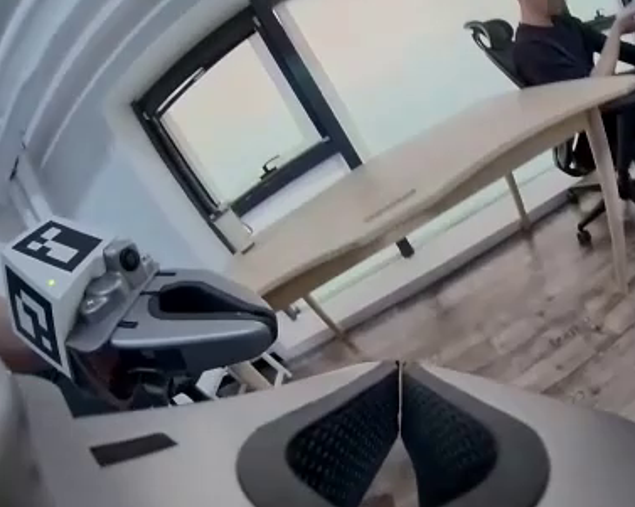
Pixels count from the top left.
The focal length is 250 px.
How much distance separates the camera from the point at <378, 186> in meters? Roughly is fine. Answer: 0.6 metres
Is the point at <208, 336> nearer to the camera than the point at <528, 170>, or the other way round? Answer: The point at <208, 336>
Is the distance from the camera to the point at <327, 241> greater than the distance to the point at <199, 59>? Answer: No
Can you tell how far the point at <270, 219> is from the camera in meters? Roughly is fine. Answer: 1.5 metres
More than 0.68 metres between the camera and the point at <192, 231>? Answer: Yes
